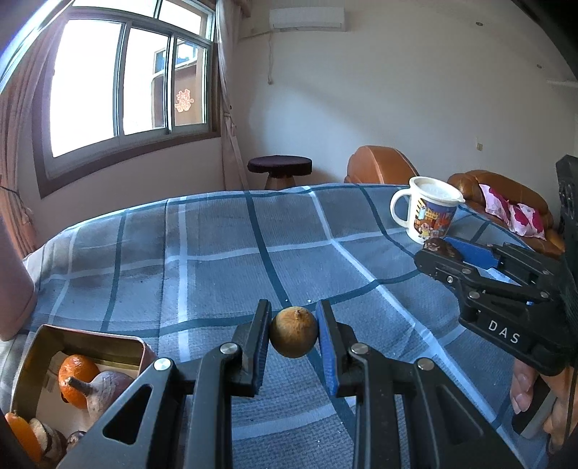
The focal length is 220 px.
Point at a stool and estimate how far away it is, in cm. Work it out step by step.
Position in the image: (281, 168)
Edges: (253, 172), (311, 172)
Size in pixels = 311 - 253 = 58 px
Physical size ≈ 53.2 cm
Distance from the camera = focal length * physical size / size in pixels = 220 * 53.2 / 58 = 201.8 cm
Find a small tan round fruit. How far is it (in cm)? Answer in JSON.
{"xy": [293, 329], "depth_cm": 10.1}
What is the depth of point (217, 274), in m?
0.243
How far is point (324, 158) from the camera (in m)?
2.299
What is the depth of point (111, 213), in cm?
27.6
